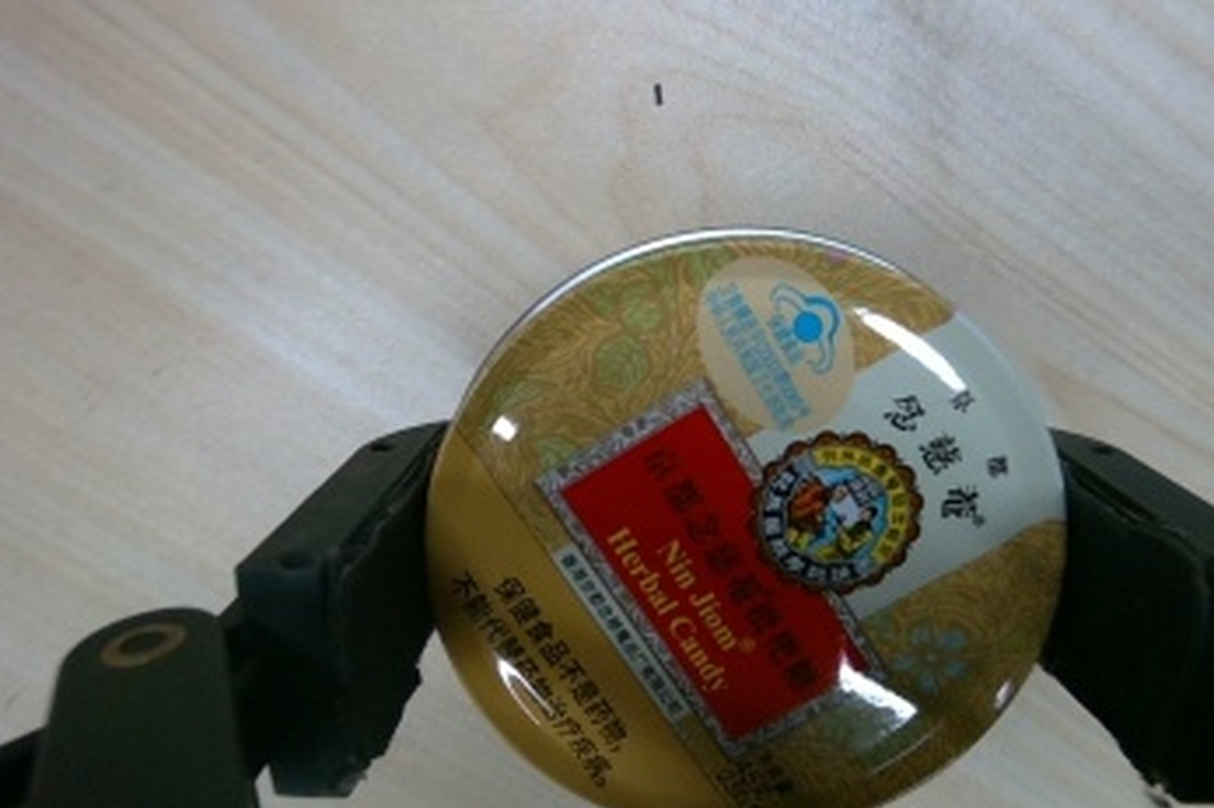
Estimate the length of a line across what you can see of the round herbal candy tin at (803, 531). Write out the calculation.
Physical size: about 5.9 cm
Edges: (428, 531), (1061, 531)
Size in the image = 1061 - 428 = 633 px
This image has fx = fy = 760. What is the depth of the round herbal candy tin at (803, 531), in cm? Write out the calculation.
Depth = focal length * physical size / size in the image = 760 * 5.9 / 633 = 7.1 cm
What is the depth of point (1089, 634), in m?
0.074
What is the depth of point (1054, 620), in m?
0.078
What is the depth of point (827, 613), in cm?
7.0
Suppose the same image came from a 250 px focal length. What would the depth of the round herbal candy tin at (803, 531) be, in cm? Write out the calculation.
Depth = focal length * physical size / size in the image = 250 * 5.9 / 633 = 2.3 cm
